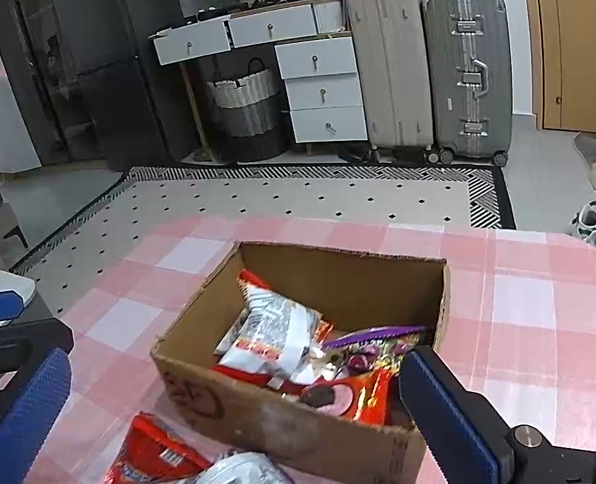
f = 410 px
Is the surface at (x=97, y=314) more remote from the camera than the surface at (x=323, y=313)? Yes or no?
Yes
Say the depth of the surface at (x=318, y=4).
1.79 meters, roughly.
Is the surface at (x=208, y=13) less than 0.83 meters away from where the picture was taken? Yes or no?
No
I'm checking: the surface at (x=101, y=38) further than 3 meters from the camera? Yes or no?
No
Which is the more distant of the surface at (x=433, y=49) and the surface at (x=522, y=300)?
The more distant is the surface at (x=433, y=49).
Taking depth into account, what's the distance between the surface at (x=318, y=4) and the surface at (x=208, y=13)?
About 0.68 meters apart.
